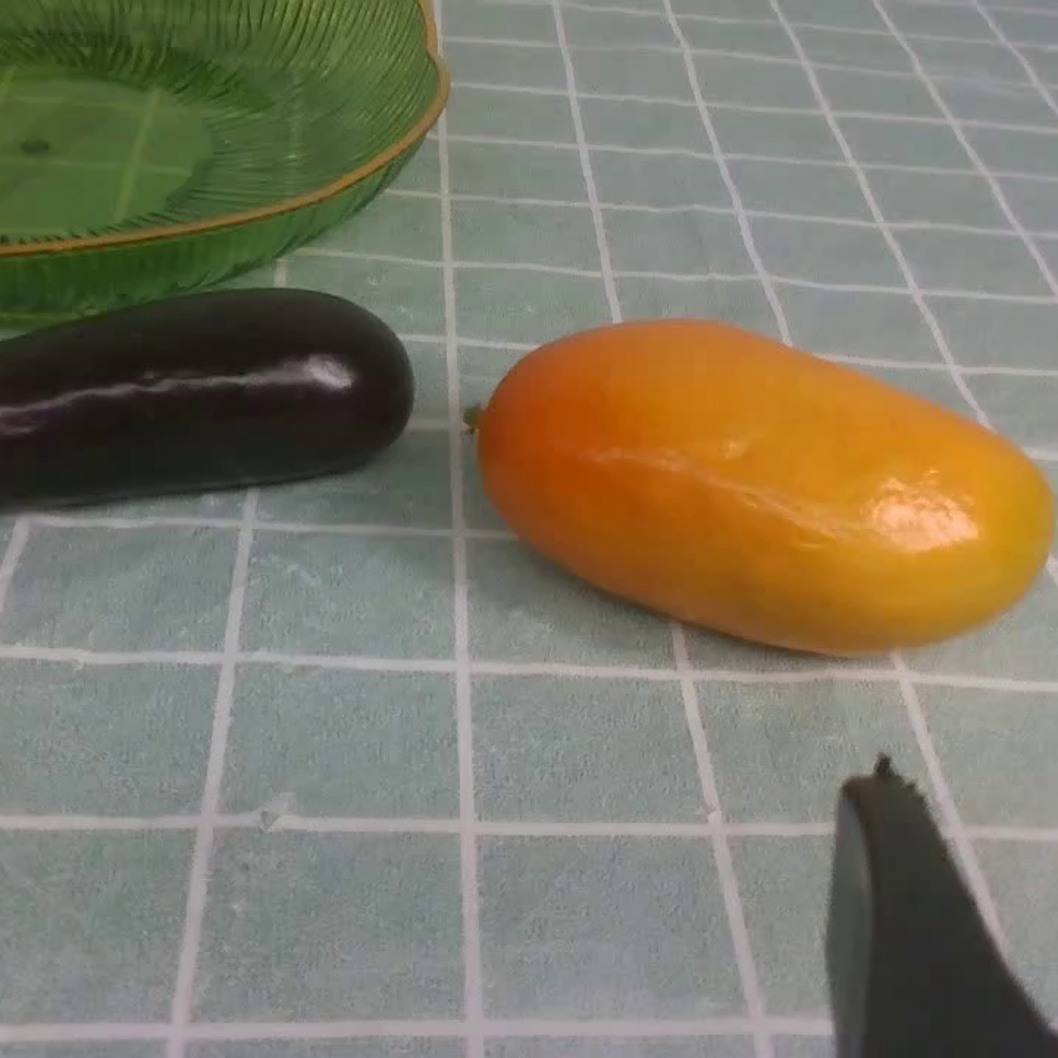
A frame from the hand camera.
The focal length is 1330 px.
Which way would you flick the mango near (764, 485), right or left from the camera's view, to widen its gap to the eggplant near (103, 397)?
right
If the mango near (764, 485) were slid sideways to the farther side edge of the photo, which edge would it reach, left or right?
left
